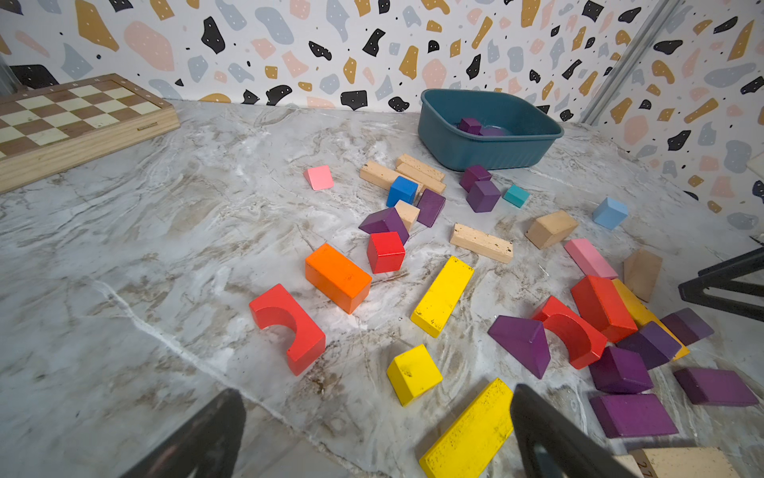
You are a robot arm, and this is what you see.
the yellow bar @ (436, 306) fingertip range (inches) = 6.4
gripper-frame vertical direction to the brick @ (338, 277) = down
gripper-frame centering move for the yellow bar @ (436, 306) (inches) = right 2.1 and down 2.7
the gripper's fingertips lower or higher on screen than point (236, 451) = higher
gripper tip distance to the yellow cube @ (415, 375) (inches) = 4.2
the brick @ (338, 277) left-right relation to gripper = left
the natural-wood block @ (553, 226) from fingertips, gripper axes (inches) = right 8.8, down 1.7 and forward 9.9
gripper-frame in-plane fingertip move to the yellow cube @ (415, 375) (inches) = right 1.0 and down 3.0
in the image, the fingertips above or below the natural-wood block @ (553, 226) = below
